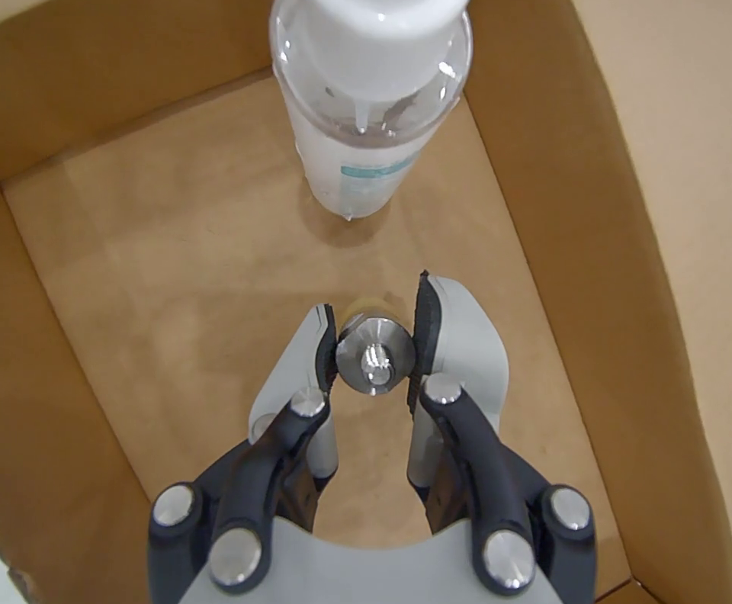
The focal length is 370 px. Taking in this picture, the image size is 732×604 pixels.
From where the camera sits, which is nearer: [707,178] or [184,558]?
[184,558]

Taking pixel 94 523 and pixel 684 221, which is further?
pixel 94 523

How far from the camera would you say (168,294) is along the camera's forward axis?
161 mm

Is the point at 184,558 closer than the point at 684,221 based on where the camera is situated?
Yes

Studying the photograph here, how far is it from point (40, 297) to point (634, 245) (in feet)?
0.75

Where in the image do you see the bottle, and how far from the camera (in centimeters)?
[370, 109], 6.7 centimeters

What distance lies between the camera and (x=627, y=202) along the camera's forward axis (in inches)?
4.18

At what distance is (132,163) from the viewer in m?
0.16

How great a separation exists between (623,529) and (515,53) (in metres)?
0.23

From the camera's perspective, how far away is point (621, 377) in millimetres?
138

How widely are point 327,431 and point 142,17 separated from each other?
135mm

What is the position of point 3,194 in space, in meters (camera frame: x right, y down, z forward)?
(-0.155, -0.046, 0.154)

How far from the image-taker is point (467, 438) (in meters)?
0.08

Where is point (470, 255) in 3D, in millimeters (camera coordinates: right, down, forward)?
(48, -22, 168)

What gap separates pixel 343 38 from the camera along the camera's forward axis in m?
0.05

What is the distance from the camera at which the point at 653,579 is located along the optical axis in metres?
0.16

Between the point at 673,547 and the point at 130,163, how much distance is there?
291 millimetres

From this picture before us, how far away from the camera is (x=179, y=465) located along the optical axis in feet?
0.54
